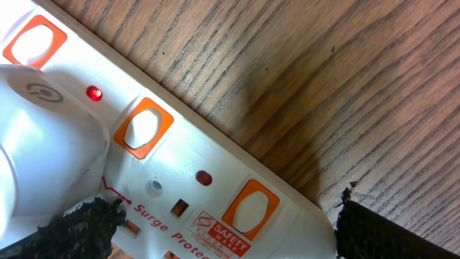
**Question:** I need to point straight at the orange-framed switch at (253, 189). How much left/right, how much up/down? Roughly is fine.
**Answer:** Go 1cm right and 1cm up.

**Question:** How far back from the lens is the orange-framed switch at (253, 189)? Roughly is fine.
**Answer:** The depth is 10cm.

